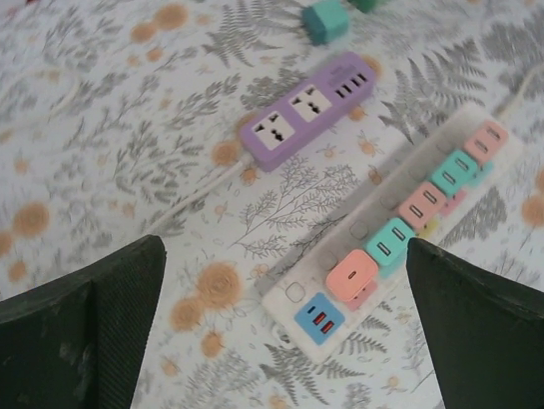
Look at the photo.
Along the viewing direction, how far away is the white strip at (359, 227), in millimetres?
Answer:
The white strip at (359, 227) sits about 371 millimetres away.
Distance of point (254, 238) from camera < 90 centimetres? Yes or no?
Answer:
Yes.
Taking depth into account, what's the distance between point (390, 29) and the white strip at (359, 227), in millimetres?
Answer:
About 259 millimetres apart.
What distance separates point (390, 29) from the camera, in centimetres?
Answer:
I'd estimate 46.4 centimetres.
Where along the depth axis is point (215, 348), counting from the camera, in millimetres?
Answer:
382 millimetres, roughly.
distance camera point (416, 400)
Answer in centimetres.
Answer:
35.7 centimetres.
